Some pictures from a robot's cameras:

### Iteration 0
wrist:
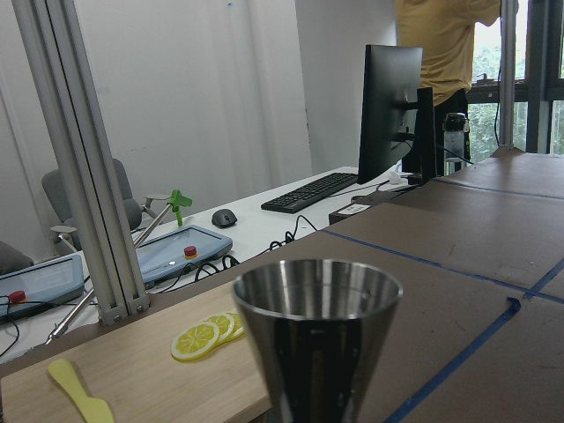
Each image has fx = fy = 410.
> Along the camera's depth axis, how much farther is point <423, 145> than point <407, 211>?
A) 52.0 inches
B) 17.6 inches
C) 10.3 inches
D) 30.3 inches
C
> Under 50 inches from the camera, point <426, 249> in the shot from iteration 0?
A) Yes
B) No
A

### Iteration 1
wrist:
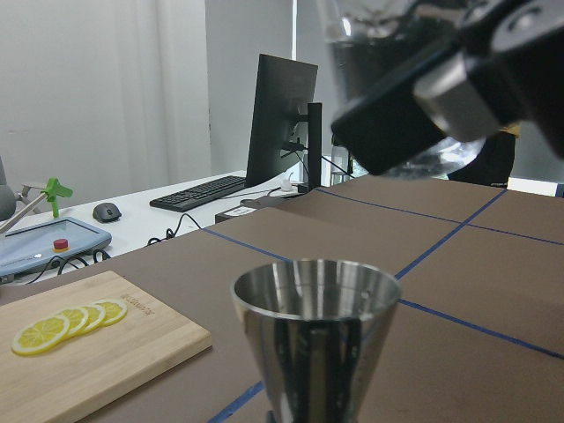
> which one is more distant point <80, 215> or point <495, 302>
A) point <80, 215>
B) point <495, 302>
A

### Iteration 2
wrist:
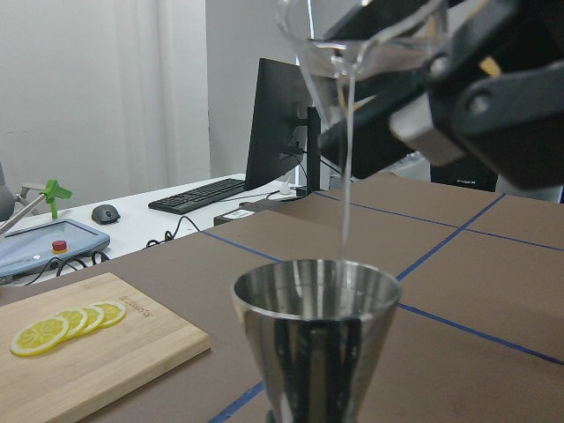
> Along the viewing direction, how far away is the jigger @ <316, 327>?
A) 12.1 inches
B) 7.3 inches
B
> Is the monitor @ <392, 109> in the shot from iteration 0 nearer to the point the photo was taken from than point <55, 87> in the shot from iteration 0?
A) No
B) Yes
A
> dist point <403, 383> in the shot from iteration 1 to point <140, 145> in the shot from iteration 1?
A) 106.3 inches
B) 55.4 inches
A
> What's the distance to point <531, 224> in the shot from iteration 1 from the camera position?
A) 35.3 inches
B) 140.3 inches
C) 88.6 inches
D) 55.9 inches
A
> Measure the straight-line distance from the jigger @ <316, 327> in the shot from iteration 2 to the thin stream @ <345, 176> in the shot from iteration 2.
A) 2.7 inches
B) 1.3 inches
A
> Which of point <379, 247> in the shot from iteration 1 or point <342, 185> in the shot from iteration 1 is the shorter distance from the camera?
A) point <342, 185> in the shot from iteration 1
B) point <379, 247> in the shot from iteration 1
B
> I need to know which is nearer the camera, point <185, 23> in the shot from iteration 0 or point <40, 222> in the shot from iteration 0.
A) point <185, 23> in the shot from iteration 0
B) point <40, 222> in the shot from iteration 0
B
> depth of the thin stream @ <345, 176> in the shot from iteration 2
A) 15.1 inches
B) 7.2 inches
B
